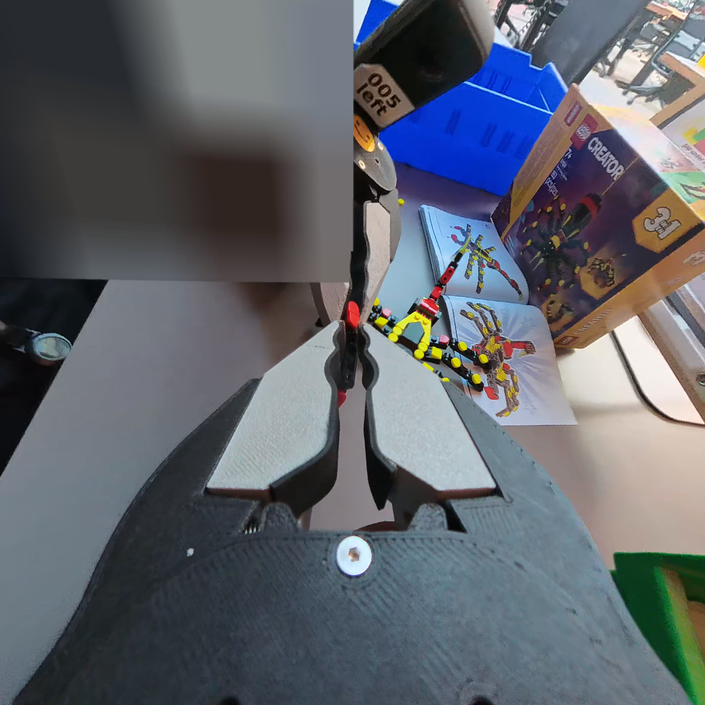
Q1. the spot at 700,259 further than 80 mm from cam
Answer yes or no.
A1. yes

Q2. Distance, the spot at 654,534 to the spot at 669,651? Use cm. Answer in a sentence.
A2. The Euclidean distance from the spot at 654,534 to the spot at 669,651 measures 10.8 cm.

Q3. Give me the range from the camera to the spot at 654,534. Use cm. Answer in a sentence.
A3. The depth of the spot at 654,534 is 22.1 cm.

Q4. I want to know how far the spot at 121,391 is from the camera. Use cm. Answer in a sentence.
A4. The spot at 121,391 sits 19.0 cm from the camera.

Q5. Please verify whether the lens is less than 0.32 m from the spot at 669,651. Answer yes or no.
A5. yes

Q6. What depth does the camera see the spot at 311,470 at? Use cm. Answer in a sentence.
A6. Measured from the camera, the spot at 311,470 is 6.8 cm away.

